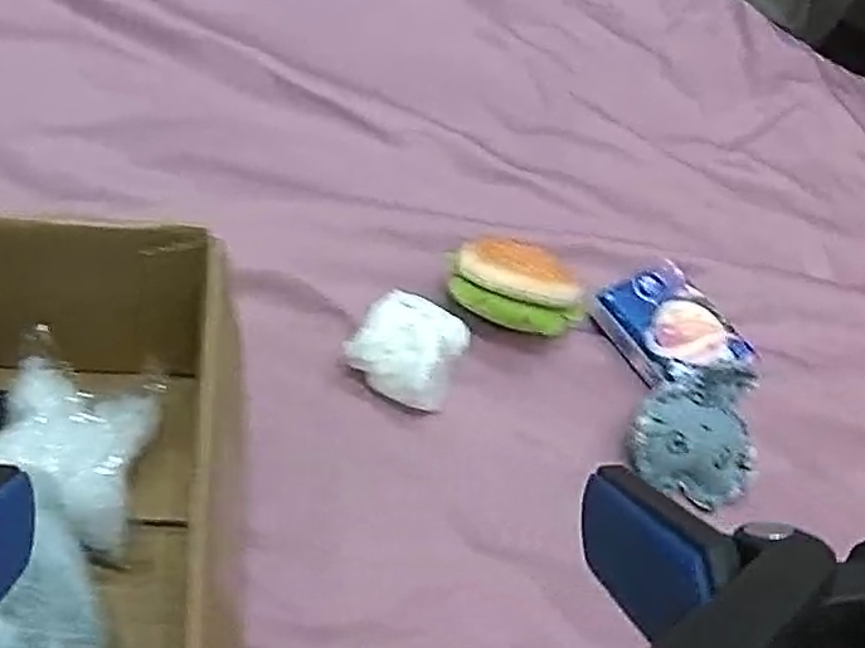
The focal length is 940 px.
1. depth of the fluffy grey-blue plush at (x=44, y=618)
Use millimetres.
259
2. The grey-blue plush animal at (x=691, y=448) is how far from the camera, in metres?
0.367
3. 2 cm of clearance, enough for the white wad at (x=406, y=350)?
No.
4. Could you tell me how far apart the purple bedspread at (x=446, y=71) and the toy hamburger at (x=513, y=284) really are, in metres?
0.182
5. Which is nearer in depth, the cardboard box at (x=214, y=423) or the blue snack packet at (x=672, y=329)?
cardboard box
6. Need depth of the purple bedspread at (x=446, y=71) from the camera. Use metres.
0.536
